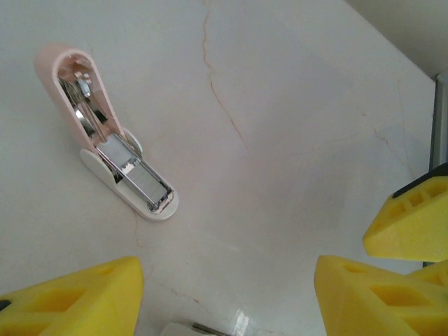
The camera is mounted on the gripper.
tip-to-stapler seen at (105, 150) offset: left 71 millimeters, up 12 millimeters, forward 78 millimeters
